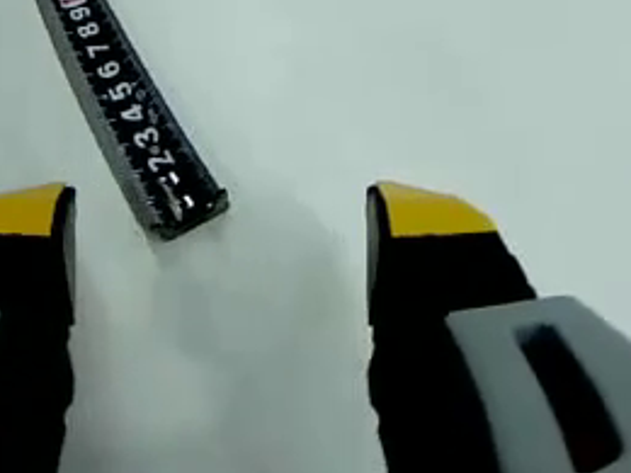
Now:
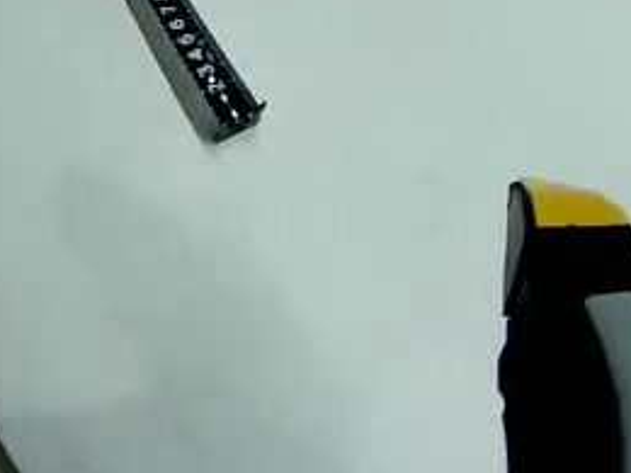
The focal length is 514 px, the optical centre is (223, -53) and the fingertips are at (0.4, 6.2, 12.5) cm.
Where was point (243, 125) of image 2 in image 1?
[201, 217]
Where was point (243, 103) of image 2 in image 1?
[200, 185]
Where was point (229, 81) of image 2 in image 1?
[179, 152]
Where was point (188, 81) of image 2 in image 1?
[119, 152]
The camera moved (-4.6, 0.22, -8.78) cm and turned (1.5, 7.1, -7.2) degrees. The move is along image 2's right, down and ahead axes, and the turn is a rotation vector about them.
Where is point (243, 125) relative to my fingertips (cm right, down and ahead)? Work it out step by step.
Same point in image 1: (201, 217)
Lens distortion: large, but it has little effect on this depth
With the camera's turn undone = (201, 217) rotated by (-1.5, -7.1, 7.2) degrees = (100, 230)
Shift in x = 100 - 243 = -143 px
Pixels from centre = 100 - 223 = -123 px
Depth = (focal length × move right - pixels from centre × move ahead) / shift = (514 × (-4.6) - (-123) × (-8.78)) / (-143) = (-2364.4 - 1079.94) / (-143) = -3444.34 / (-143) = 24.1 cm
Right of the camera ≈ 1.0 cm
Down from the camera ≈ 8.8 cm
Offset = (right, down, depth) - fingertips = (1.0, 8.8, 24.1) - (0.4, 6.2, 12.5) = (0.6, 2.6, 11.6) cm
Between the fingers? no
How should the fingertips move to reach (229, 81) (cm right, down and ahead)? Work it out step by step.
Same point in image 1: (179, 152)
Lens distortion: small
With the camera's turn undone = (179, 152) rotated by (-1.5, -7.1, 7.2) degrees = (86, 161)
Shift in x = 86 - 229 = -143 px
Pixels from centre = 86 - 223 = -137 px
Depth = (focal length × move right - pixels from centre × move ahead) / shift = (514 × (-4.6) - (-137) × (-8.78)) / (-143) = (-2364.4 - 1202.86) / (-143) = -3567.26 / (-143) = 24.9 cm
Right of the camera ≈ 0.3 cm
Down from the camera ≈ 6.7 cm
Offset = (right, down, depth) - fingertips = (0.3, 6.7, 24.9) - (0.4, 6.2, 12.5) = (-0.1, 0.5, 12.4) cm
Between the fingers? no
